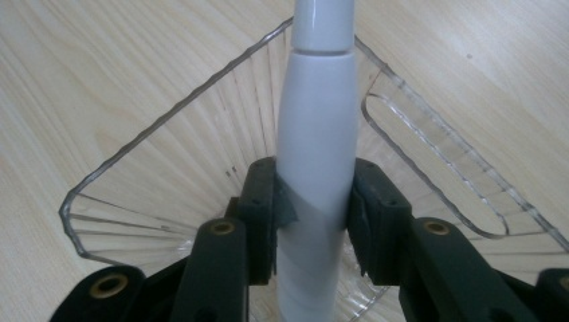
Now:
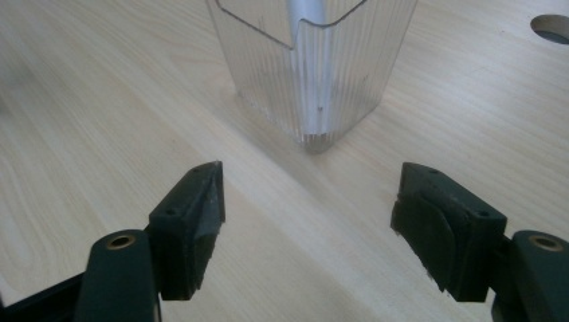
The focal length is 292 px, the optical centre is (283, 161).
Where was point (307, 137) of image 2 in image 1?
out of view
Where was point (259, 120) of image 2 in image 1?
hidden
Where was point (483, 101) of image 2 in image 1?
hidden
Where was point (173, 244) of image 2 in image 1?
on the gripper
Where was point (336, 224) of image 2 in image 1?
out of view
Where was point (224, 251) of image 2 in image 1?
out of view
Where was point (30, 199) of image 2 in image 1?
out of view
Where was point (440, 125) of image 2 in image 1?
out of view
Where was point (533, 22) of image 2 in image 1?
out of view
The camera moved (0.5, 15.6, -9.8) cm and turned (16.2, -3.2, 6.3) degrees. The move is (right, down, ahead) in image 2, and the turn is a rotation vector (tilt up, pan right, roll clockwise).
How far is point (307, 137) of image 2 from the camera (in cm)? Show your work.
Match in image 1: out of view, so can't triangulate
Depth ~ 20.5 cm
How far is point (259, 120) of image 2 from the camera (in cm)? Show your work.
Match in image 1: hidden, so can't triangulate
Depth ~ 23.6 cm
